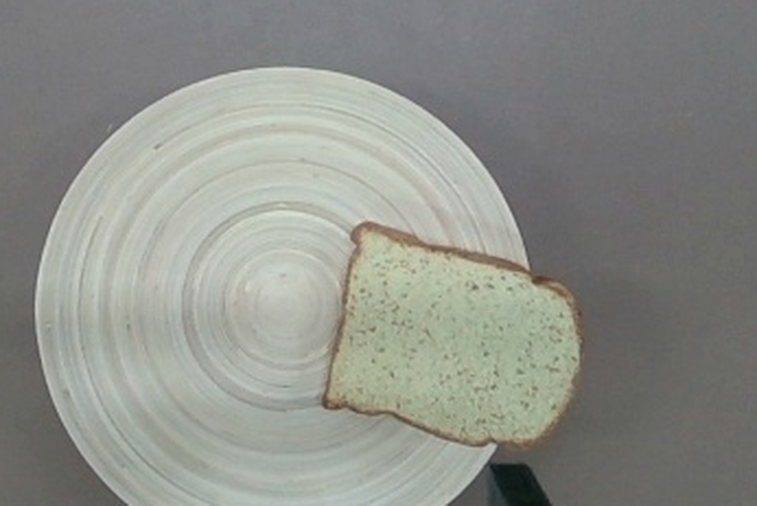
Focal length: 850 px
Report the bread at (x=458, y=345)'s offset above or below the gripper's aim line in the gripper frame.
Move the gripper 3in down.
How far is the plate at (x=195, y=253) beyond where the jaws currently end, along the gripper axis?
Looks like 15in.
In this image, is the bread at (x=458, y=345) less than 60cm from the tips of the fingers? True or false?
true
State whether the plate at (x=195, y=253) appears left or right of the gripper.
I'm going with left.
